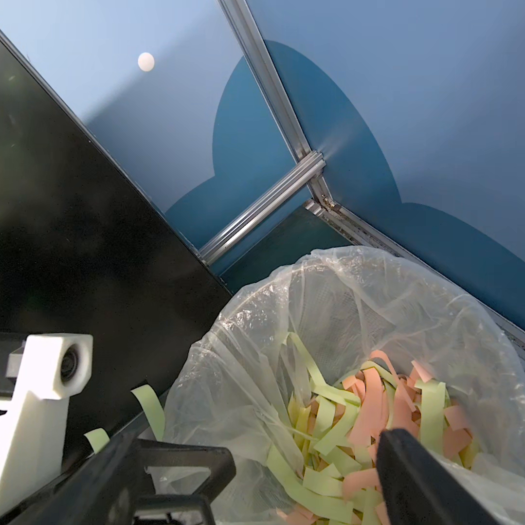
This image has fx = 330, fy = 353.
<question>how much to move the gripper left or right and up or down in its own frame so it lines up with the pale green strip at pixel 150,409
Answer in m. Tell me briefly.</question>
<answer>You'd move 0.120 meters to the left and 0.219 meters down.</answer>
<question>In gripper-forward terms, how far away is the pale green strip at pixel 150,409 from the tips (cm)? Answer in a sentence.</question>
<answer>The approach-axis offset between the TCP and the pale green strip at pixel 150,409 is 21.0 centimeters.</answer>
